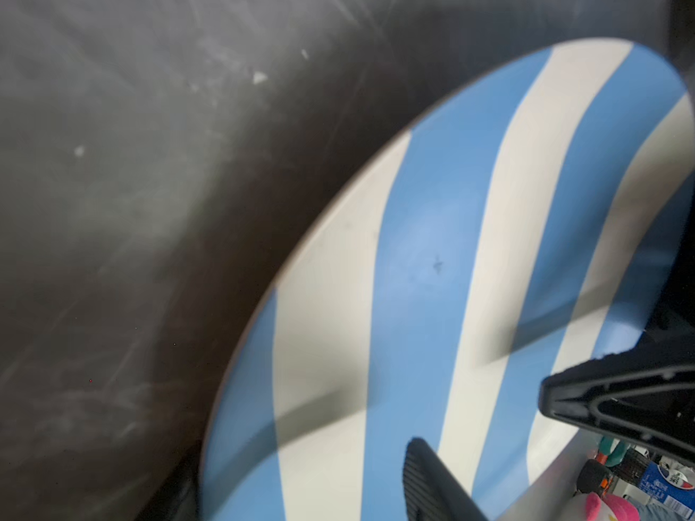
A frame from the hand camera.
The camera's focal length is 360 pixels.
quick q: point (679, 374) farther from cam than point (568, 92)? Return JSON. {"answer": true}
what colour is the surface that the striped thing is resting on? dark grey
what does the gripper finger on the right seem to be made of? it looks like it's made of black plastic.
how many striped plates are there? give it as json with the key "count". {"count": 1}
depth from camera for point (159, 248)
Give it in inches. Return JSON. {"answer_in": 2.7}
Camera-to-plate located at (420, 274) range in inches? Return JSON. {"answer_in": 3.9}
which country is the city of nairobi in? nairobi is in kenya.
